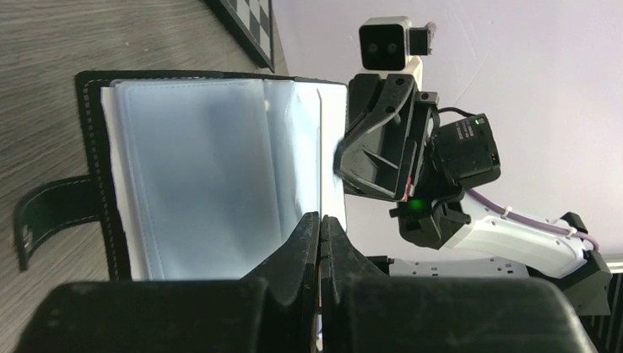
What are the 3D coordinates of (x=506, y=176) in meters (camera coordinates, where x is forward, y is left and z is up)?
(0.772, -0.424, -0.001)

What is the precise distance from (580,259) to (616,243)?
53.5cm

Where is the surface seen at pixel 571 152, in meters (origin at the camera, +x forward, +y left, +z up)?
(0.730, -0.538, 0.050)

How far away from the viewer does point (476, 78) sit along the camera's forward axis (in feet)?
2.247

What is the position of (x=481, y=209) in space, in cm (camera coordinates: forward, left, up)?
(42.2, -20.1, -3.8)

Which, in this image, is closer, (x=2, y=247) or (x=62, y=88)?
(x=2, y=247)

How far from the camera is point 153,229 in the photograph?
0.477 feet

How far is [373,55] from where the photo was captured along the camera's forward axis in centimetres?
32.6

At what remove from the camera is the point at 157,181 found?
0.142 metres

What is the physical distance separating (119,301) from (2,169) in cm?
20.2

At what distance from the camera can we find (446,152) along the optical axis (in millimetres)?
354

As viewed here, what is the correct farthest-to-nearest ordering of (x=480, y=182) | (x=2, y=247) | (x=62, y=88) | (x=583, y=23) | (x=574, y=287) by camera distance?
1. (x=583, y=23)
2. (x=574, y=287)
3. (x=480, y=182)
4. (x=62, y=88)
5. (x=2, y=247)

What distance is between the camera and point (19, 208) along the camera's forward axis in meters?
0.189

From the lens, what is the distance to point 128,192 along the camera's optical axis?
14.0cm

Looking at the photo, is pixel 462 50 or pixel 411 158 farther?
pixel 462 50

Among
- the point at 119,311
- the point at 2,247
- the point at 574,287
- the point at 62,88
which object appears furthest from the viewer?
the point at 574,287

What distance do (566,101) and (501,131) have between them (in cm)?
12.8

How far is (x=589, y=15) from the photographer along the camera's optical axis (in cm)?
61.5

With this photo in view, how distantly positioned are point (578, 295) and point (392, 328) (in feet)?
1.821

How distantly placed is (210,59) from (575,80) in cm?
66.6

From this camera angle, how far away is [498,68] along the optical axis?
2.205 feet

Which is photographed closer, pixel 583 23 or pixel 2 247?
pixel 2 247

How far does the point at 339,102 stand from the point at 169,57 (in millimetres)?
192
